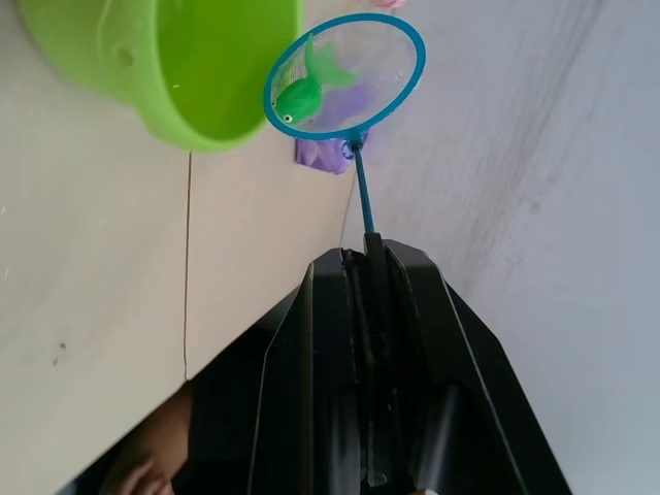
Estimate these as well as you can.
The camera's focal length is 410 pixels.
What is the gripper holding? The handle of a small net
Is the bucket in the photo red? No, it's green.
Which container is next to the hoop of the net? A green bucket
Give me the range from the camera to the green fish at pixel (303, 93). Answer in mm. 188 mm
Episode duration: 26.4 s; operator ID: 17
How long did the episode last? The episode lasted 26.4 seconds.
